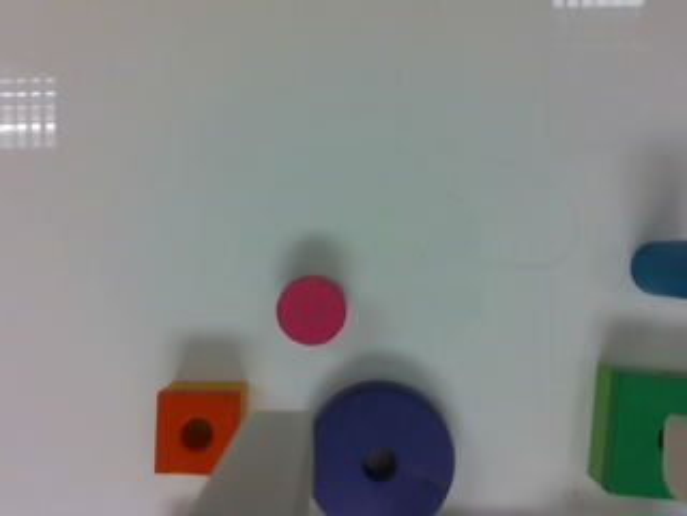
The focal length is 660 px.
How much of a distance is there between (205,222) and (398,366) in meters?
0.129

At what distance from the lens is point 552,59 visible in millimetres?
351

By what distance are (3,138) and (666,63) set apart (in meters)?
0.354

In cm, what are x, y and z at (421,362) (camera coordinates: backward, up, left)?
(-35.4, -5.7, -4.1)

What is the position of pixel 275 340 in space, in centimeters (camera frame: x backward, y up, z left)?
(-35.4, -4.5, 3.7)

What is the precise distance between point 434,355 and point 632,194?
0.135 meters

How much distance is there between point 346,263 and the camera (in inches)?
13.91

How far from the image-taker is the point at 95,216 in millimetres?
354

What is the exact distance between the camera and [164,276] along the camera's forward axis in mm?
354

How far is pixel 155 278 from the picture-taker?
1.162ft

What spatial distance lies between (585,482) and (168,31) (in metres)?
0.326

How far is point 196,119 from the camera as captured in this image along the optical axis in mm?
353

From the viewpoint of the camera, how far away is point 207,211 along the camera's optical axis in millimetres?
353

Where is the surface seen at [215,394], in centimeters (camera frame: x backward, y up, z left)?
(-33.0, -6.9, 6.5)

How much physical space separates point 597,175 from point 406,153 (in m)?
0.102

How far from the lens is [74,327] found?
0.355 metres

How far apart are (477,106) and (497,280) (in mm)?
93

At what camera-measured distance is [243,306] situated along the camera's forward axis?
354mm
